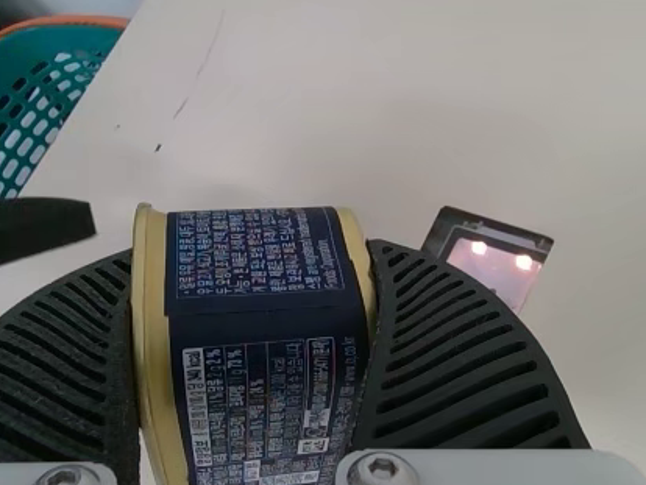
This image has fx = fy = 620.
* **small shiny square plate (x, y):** (487, 261)
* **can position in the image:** (264, 401)
